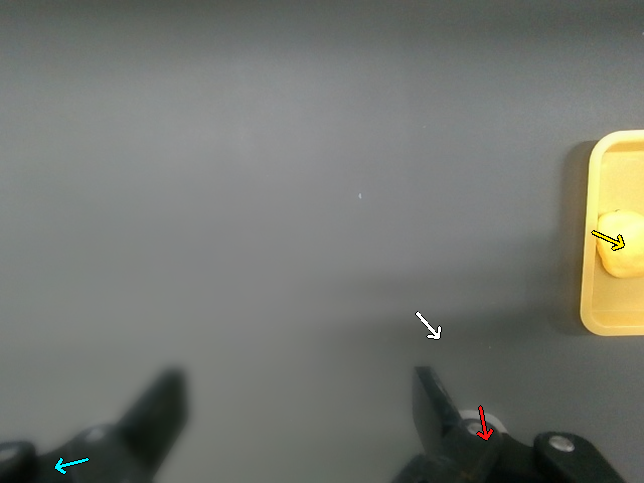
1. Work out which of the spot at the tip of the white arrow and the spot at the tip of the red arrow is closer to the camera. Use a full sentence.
Of the spot at the tip of the red arrow and the spot at the tip of the white arrow, the one nearer the lens is the spot at the tip of the red arrow.
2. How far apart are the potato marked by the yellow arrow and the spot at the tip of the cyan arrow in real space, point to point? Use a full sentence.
A string stretched from the potato marked by the yellow arrow to the spot at the tip of the cyan arrow would measure 57.9 cm.
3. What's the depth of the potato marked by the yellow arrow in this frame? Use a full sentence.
From the lens, the potato marked by the yellow arrow is about 47.6 cm away.
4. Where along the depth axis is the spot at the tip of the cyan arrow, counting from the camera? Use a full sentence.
The camera is separated from the spot at the tip of the cyan arrow by 10.0 cm.
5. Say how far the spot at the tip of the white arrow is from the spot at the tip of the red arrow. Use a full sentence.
The segment joining the spot at the tip of the white arrow and the spot at the tip of the red arrow has a length of 46.9 cm.
